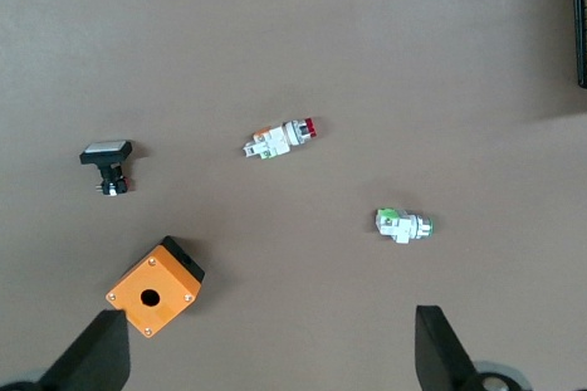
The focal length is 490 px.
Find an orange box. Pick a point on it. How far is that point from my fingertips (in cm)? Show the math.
Where the fingertips would meet: pixel (275, 319), depth ≈ 16.4 cm
Orange box: pixel (155, 292), depth ≈ 56.3 cm
Ahead = object depth − fingertip depth = 56.3 − 16.4 = 39.9 cm
Right of the fingertips ≈ -16.4 cm
Down from the fingertips ≈ 12.0 cm
Distance = √(ahead² + right² + down²) = √(39.9² + (-16.4)² + 12.0²) = 44.8 cm
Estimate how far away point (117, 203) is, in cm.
59.7
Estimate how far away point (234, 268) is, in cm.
61.6
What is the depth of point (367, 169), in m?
0.592
